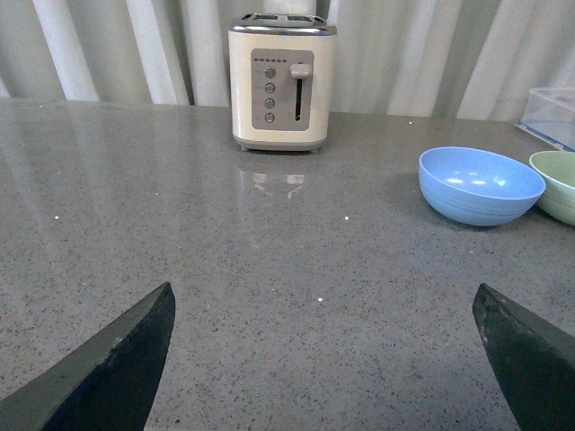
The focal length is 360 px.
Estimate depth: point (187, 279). Estimated at 31.8cm.
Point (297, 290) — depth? I'd say 31.1cm.
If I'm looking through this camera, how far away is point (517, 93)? Roughly 75.9cm from the viewpoint.
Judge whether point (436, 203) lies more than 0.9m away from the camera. No.
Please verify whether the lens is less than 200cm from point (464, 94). Yes.
